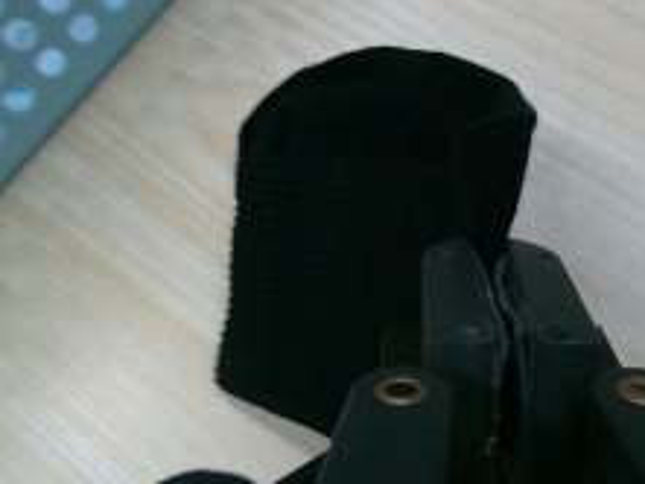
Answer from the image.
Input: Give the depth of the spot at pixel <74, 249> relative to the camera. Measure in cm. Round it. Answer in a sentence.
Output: The spot at pixel <74, 249> is at a depth of 22 cm.
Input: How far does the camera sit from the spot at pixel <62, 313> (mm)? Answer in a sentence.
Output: The spot at pixel <62, 313> has a depth from the camera of 217 mm.
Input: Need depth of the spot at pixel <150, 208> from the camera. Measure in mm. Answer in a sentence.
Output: In this image, the depth of the spot at pixel <150, 208> is roughly 221 mm.
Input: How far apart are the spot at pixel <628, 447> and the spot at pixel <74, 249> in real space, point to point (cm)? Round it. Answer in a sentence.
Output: The spot at pixel <628, 447> and the spot at pixel <74, 249> sit about 20 cm from each other.
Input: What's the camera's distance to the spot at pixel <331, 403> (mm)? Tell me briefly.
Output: The spot at pixel <331, 403> sits 178 mm from the camera.
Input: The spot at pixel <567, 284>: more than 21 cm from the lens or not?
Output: no
